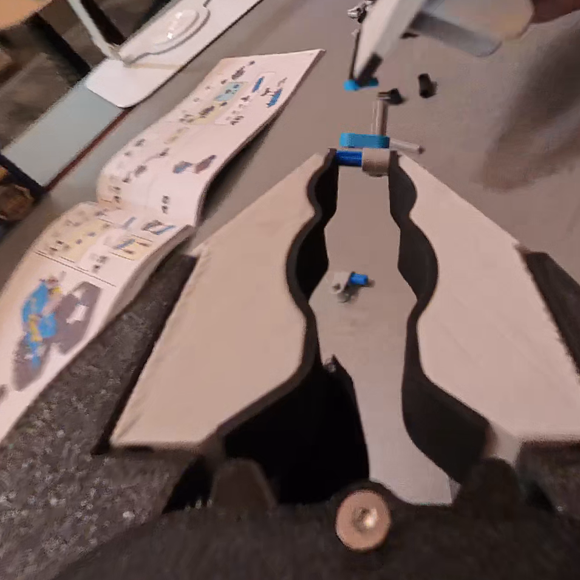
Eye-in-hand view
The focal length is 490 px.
depth of the blue link at (353, 85)
200 millimeters
Verify: the grey table at (576, 187) has smaller depth from the camera than the open instruction booklet at (166, 187). Reply YES or NO.
YES
What's the camera's distance to the small grey-blue connector at (348, 283)?
238 millimeters
If I'm looking through this camera, how far away is the point at (350, 408)?
211 millimeters
